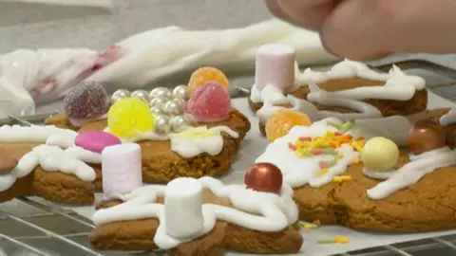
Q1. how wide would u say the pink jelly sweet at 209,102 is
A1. around 1.7 cm

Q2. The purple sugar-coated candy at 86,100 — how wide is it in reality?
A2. around 1.7 cm

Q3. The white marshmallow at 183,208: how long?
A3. around 1.9 cm

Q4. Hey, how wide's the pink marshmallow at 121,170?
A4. around 1.4 cm

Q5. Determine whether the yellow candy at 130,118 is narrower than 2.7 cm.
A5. yes

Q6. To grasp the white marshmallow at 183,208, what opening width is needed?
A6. around 1.2 cm

